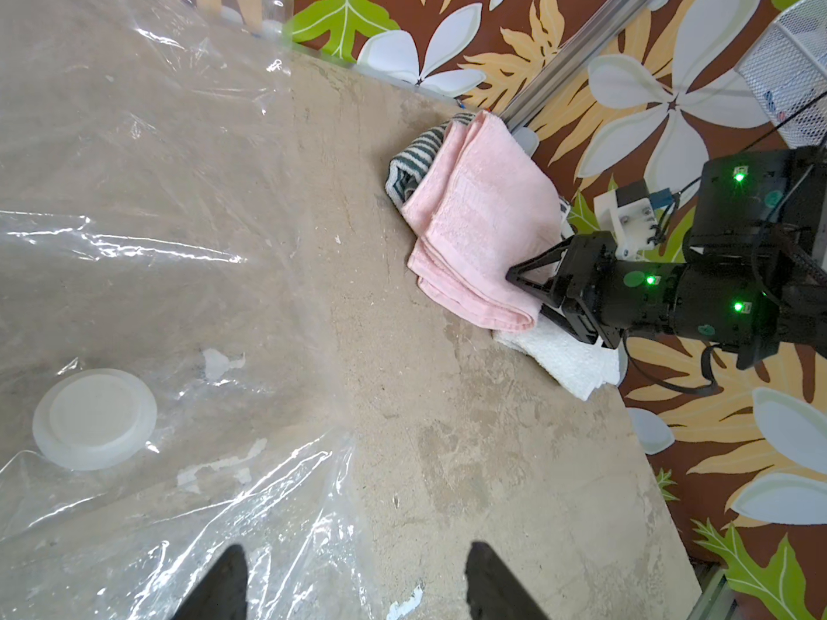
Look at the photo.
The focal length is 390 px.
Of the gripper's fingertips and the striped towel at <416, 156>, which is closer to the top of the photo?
the striped towel at <416, 156>
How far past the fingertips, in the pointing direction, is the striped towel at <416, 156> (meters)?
about 0.386 m
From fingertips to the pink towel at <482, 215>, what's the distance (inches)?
about 15.0 in
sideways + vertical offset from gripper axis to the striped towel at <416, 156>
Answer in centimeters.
5.5 cm to the right, 6.7 cm up
